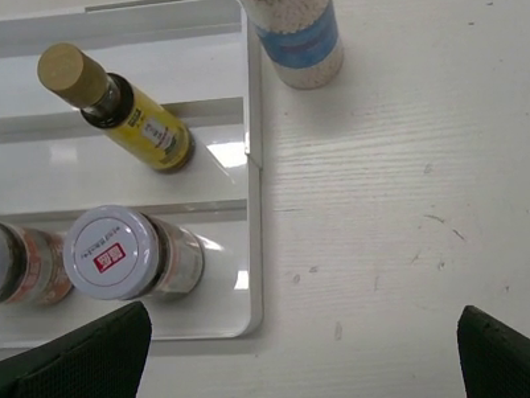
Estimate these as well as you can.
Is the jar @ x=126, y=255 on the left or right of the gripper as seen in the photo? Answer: Left.
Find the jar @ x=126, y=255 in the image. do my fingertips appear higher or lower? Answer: Lower.
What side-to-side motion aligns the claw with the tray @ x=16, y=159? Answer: Left: 262 mm.
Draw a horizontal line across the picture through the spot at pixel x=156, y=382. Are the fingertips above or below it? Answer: Above.
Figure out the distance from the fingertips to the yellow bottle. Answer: 233 mm.
